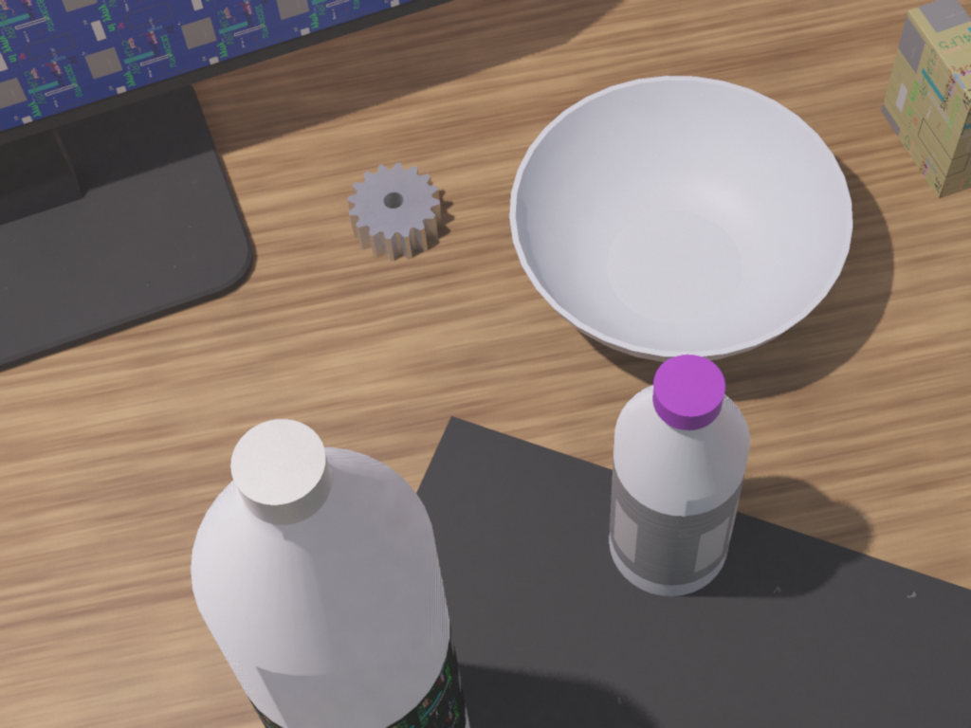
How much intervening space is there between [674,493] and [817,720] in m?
0.154

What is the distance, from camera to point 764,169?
0.900 metres

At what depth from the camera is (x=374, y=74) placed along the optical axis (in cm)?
98.1

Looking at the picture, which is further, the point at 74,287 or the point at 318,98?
the point at 318,98

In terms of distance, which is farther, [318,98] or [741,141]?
[318,98]

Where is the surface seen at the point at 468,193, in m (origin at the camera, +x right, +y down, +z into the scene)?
(-0.010, -0.099, 0.934)

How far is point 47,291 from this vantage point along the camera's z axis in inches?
35.53

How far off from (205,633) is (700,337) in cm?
30.5

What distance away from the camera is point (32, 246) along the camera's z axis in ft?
3.011

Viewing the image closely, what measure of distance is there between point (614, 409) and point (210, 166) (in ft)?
0.927

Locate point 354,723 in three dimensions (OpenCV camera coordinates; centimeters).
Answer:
(-5.0, 13.6, 60.5)

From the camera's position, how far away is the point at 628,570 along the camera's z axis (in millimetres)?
801

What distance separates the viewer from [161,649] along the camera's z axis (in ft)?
2.642

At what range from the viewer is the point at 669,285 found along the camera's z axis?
892mm

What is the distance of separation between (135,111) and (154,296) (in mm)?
134

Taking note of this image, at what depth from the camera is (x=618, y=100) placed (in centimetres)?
89.6

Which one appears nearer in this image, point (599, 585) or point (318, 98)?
point (599, 585)
